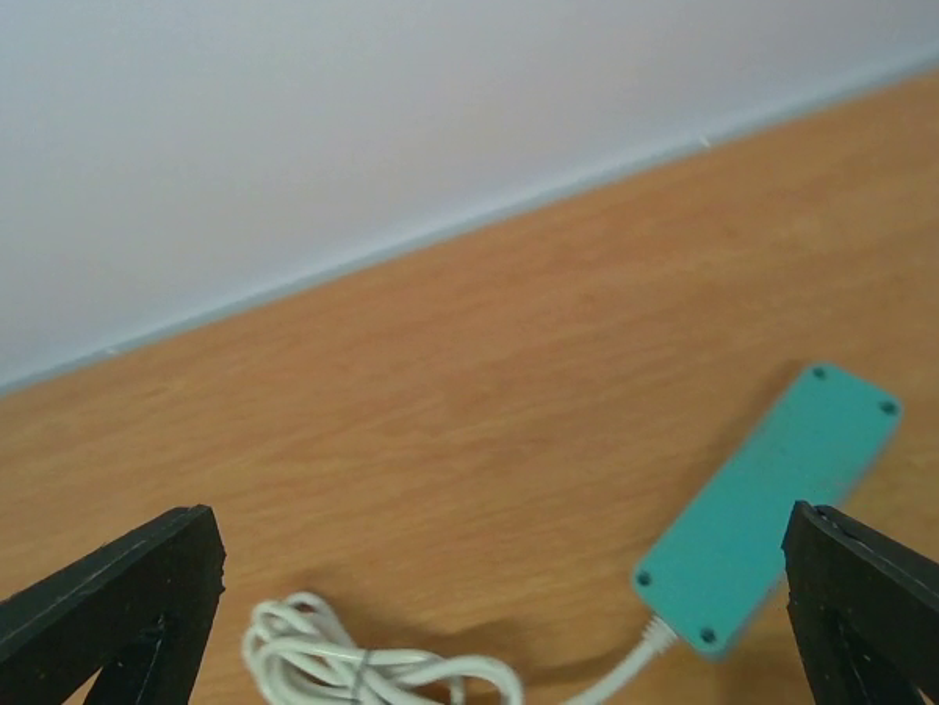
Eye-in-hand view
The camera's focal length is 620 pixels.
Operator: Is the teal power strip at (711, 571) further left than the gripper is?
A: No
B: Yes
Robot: A
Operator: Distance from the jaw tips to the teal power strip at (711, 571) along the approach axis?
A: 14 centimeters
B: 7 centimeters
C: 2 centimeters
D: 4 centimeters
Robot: A
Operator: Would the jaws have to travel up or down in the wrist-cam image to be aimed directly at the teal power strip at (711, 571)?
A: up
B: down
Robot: B
